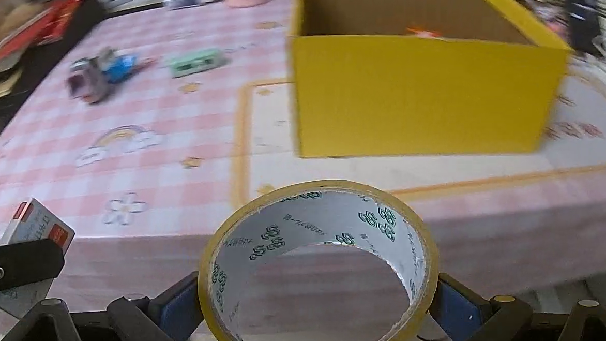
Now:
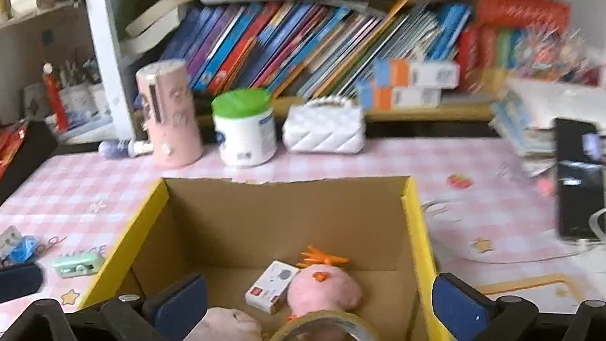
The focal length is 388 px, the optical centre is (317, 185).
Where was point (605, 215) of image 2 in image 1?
[604, 42]
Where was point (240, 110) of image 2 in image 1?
out of view
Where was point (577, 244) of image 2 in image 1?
[585, 56]
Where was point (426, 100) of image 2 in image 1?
out of view
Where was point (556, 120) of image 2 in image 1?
out of view
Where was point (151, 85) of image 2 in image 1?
out of view
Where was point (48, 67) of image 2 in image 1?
out of view
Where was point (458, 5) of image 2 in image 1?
out of view
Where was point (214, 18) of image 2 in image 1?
out of view
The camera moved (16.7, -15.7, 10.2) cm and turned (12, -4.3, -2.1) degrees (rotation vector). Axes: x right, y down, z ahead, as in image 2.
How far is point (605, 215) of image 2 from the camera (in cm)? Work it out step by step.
In image 1: (604, 42)
Lens distortion: too large to triangulate
Estimated depth ≈ 38.3 cm
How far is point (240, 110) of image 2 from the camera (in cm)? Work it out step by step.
In image 1: out of view, so can't triangulate
Estimated depth ≈ 54.6 cm
